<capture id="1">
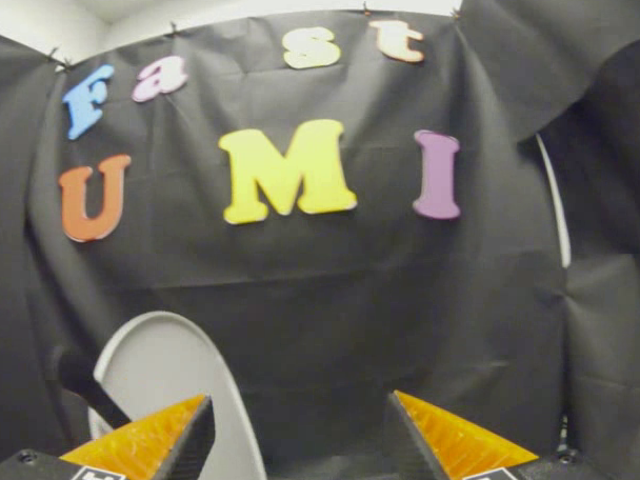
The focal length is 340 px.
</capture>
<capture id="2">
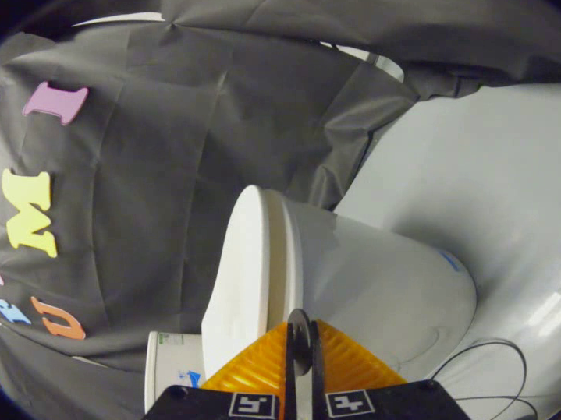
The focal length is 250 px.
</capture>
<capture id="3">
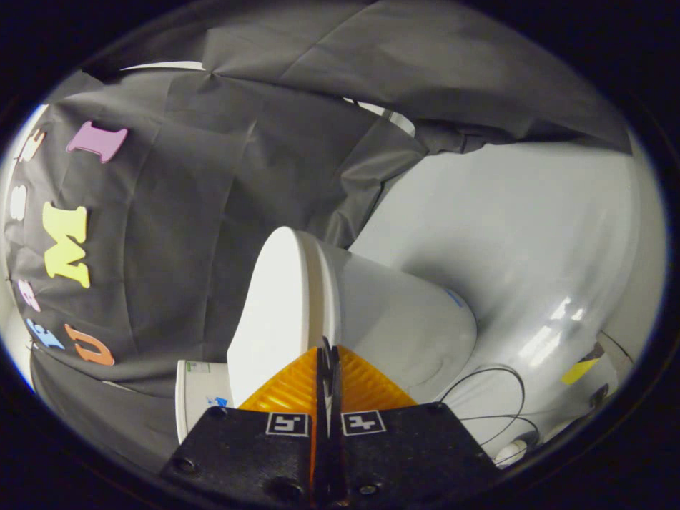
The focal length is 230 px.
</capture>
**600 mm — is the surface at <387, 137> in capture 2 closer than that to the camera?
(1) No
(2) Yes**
1

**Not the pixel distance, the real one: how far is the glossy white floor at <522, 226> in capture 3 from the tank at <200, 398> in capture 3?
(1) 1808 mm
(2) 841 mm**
2

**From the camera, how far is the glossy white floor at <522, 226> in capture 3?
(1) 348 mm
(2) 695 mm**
1

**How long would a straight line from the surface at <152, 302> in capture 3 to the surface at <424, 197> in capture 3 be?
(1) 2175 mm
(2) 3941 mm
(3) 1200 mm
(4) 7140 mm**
3

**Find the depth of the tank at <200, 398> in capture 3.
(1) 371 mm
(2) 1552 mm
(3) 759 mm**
1

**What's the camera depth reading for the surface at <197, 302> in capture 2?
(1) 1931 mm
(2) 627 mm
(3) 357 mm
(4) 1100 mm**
4

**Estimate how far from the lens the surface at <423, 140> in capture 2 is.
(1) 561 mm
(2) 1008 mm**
1

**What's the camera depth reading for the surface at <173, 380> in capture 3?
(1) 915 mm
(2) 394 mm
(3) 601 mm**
1

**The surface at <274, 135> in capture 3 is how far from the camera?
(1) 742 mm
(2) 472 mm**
1

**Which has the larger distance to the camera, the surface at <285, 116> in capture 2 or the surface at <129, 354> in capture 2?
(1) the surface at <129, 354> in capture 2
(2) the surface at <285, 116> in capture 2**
1

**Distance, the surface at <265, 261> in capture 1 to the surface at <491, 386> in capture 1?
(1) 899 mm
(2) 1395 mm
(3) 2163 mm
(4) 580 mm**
1

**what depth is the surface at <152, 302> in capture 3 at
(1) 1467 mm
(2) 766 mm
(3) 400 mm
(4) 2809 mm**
2

